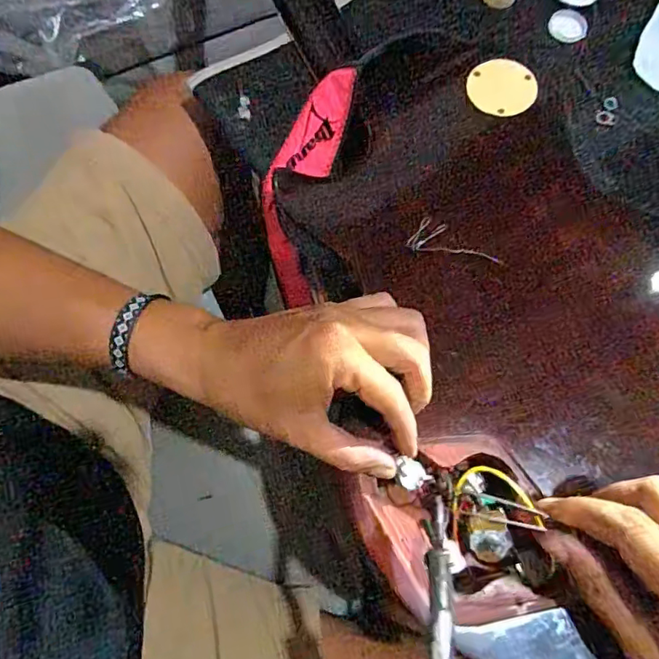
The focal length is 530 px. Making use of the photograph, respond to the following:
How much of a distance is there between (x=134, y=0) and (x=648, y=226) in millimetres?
631

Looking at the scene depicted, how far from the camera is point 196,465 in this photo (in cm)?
50.8

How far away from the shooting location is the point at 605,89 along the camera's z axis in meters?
0.486

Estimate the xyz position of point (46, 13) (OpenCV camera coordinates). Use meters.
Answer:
(-0.323, -0.360, 0.605)

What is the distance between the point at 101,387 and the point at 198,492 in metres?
0.133

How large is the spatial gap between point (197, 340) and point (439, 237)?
1.043 ft

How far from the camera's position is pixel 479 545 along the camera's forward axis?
30.7 cm

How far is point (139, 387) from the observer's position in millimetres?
479

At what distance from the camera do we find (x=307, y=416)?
285 millimetres

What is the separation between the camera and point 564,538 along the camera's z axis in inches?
10.67

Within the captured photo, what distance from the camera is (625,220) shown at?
50.1 cm

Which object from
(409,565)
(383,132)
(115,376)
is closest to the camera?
(409,565)

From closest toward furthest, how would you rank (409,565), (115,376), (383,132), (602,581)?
1. (602,581)
2. (409,565)
3. (115,376)
4. (383,132)

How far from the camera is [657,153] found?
1.595 feet

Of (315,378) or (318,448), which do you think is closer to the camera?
(315,378)

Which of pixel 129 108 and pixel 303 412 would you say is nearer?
pixel 303 412

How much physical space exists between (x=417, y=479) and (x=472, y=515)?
39mm

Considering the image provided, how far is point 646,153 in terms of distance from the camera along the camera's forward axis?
48.9 centimetres

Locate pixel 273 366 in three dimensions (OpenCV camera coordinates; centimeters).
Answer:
(-2.9, 1.9, 27.4)

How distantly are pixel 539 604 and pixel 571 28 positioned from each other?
48.8 cm

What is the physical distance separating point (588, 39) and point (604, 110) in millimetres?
74

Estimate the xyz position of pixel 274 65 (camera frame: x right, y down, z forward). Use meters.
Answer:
(-0.049, -0.236, 0.474)

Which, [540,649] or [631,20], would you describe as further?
[631,20]
